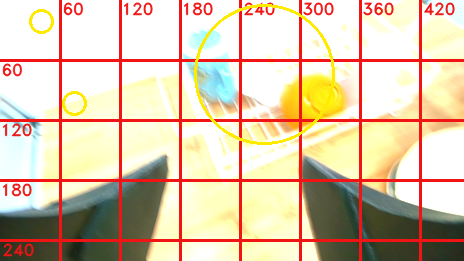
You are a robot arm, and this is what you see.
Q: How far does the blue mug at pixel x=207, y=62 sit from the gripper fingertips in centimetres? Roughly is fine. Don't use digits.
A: Twenty-nine centimetres
